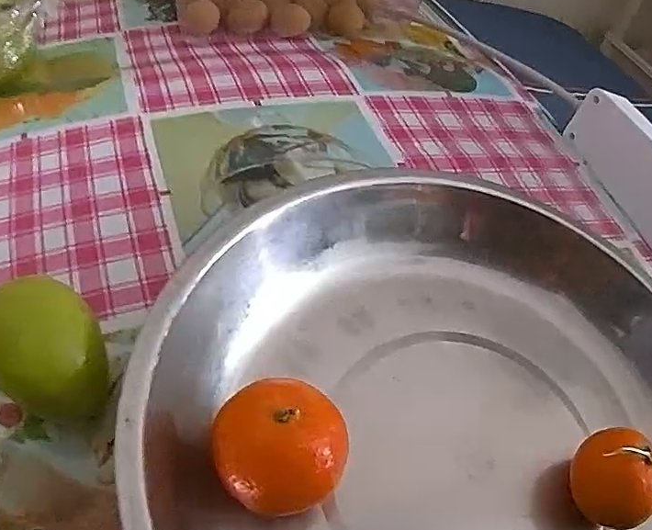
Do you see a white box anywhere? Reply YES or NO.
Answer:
YES
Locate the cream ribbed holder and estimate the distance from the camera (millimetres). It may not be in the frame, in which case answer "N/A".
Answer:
N/A
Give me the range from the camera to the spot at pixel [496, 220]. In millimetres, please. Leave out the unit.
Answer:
239
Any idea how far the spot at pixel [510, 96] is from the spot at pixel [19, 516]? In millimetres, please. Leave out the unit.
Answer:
367
